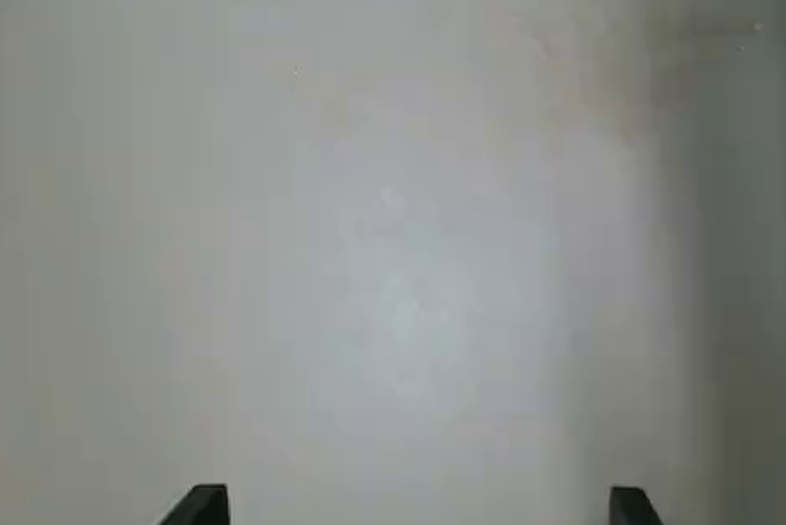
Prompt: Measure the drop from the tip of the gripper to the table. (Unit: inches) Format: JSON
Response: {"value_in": 17.7}

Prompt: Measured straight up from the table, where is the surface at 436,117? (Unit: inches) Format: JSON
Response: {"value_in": 0.0}

